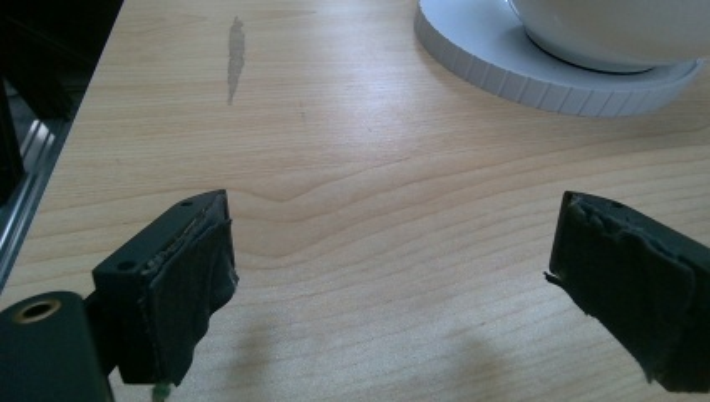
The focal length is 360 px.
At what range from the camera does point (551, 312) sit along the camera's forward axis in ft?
0.390

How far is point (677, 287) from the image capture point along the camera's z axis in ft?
0.198

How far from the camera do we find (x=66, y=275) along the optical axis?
11.9cm

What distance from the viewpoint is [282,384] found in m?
0.102

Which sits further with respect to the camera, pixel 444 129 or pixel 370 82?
pixel 370 82

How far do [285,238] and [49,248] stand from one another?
8.1cm

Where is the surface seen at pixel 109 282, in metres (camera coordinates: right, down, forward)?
(-0.040, 0.013, 0.059)

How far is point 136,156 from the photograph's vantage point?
0.507 feet

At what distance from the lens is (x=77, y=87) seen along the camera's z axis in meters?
1.182

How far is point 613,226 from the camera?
7.2cm

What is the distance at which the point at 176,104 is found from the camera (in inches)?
6.99

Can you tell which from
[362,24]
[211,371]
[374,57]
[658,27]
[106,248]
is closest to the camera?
[211,371]

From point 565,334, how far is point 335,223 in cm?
8.4

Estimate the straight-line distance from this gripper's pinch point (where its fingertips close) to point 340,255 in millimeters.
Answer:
24

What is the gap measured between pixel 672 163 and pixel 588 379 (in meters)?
0.121

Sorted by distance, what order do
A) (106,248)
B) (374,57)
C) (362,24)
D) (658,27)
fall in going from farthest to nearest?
(362,24) > (374,57) > (658,27) > (106,248)

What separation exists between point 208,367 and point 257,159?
0.276ft

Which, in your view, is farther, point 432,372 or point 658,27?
point 658,27

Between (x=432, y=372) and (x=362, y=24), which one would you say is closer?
(x=432, y=372)

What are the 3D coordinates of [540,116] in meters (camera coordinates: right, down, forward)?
(0.094, -0.043, 0.184)

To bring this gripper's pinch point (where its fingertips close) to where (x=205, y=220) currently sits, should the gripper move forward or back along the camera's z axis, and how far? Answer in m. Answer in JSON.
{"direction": "back", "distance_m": 0.034}

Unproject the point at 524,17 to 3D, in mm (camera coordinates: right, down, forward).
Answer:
(88, -95, 186)

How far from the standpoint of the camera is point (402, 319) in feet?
0.378

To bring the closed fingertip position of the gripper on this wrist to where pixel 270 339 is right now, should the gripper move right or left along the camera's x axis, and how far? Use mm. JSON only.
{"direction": "left", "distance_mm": 35}

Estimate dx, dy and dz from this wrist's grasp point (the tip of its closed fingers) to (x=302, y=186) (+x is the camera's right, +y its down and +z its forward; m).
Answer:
(-0.031, -0.013, 0.034)

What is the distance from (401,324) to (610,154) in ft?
0.434

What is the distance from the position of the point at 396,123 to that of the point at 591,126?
3.91 inches
